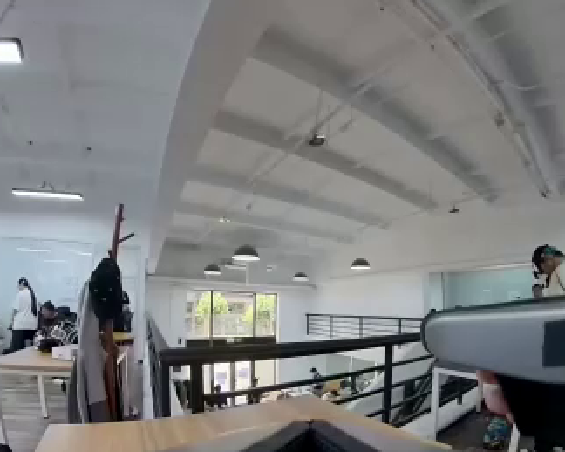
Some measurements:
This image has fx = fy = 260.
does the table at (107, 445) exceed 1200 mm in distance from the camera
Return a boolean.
False
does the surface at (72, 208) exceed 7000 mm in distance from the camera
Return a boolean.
False
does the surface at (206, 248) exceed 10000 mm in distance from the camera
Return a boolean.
False
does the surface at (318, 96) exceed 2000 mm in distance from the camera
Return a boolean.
True
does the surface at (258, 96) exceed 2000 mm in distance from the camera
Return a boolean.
True
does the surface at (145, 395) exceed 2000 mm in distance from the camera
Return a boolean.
True
